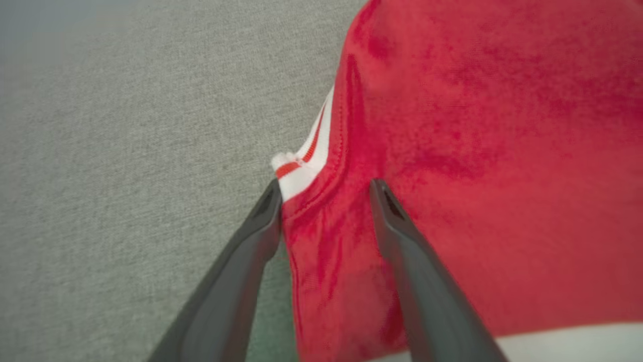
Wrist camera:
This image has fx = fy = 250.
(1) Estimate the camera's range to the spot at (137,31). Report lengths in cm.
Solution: 17.7 cm or so.
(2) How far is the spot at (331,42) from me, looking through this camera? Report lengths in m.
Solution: Maybe 0.144 m.
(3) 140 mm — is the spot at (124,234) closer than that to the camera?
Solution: Yes
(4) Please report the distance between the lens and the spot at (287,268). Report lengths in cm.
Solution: Roughly 9.6 cm.
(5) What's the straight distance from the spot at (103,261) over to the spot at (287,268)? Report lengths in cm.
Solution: Close to 7.9 cm.
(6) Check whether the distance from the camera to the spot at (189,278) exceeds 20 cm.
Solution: No
